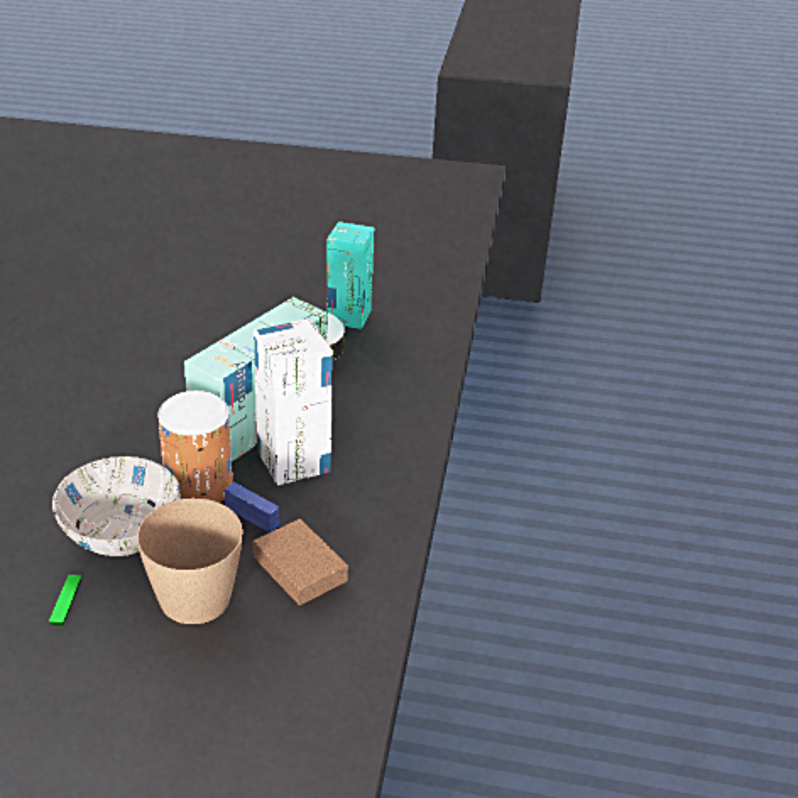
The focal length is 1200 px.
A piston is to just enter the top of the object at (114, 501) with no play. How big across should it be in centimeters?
13 centimeters

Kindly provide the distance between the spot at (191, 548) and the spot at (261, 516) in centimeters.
9 centimeters

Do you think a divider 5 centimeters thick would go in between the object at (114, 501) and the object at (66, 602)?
nope

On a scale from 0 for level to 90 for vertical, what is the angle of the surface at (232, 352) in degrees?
0°

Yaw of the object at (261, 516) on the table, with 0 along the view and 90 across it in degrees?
57°

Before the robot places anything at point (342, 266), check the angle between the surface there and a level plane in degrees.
90°

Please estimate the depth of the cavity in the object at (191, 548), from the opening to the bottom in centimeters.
9 centimeters

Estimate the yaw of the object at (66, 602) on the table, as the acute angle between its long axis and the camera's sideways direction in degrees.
85°

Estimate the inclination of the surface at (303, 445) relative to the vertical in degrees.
0°

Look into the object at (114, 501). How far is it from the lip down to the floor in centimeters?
5 centimeters

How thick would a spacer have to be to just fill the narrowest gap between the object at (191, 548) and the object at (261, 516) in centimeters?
8 centimeters

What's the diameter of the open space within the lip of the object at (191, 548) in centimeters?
10 centimeters

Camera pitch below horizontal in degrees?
37°

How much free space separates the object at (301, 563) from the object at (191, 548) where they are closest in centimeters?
4 centimeters

